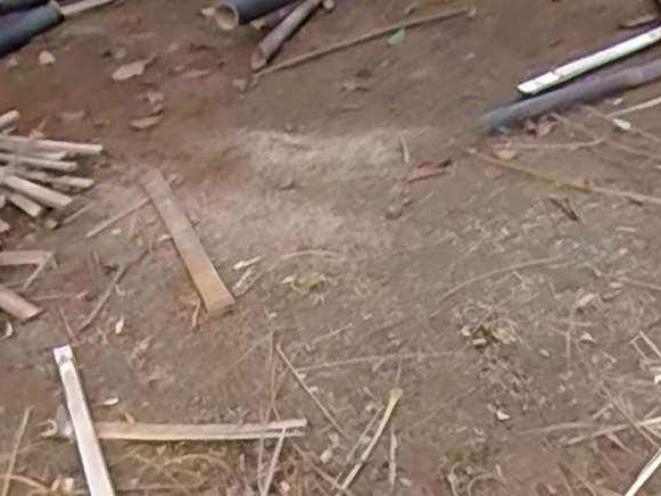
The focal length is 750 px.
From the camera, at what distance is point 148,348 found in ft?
3.665

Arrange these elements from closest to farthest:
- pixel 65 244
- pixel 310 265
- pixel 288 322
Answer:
pixel 288 322 < pixel 310 265 < pixel 65 244

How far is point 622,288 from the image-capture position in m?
1.178

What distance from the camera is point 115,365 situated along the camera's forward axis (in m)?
1.091

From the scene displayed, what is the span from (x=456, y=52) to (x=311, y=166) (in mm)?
746

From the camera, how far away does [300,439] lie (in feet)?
3.062

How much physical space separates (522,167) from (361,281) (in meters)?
0.489

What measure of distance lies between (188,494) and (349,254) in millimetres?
527

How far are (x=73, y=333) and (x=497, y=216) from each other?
755mm

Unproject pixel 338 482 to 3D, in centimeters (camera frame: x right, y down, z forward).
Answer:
(0.9, 27.5, 88.1)

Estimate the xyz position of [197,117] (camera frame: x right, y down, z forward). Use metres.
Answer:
(-0.319, -0.313, 1.805)

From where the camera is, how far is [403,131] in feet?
5.444

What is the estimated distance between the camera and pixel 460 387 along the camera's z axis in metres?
1.012

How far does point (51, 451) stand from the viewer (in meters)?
0.954

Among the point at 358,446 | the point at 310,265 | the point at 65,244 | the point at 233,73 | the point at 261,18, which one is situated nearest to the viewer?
the point at 358,446

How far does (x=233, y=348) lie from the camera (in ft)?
3.639

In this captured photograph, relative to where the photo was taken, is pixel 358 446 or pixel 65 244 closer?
pixel 358 446

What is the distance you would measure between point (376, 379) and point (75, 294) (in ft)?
1.833

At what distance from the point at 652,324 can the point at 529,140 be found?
24.20 inches

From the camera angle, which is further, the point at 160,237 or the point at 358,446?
the point at 160,237

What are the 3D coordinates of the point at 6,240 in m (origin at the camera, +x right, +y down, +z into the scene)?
(-0.618, -0.014, 1.431)

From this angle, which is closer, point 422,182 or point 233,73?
point 422,182

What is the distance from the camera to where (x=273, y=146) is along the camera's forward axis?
1.667 metres
